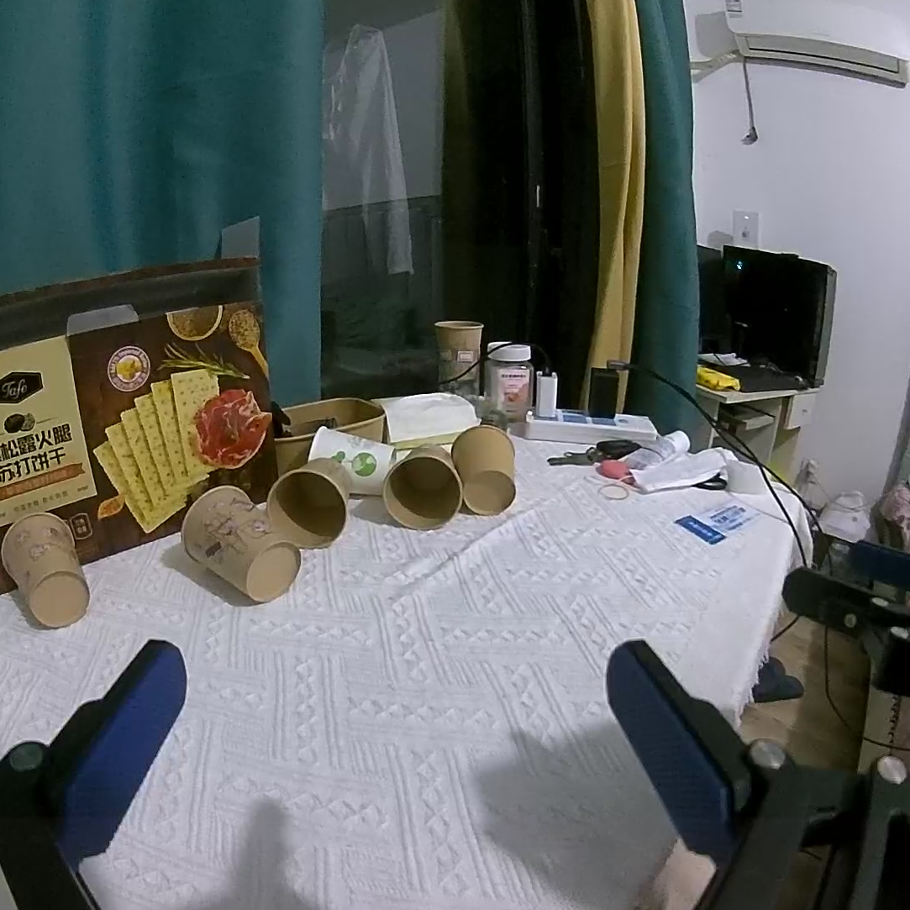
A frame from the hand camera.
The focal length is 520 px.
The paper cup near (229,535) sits 38.6 centimetres from the camera.
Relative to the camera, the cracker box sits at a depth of 40.5 centimetres.
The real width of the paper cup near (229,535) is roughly 6.1 centimetres.
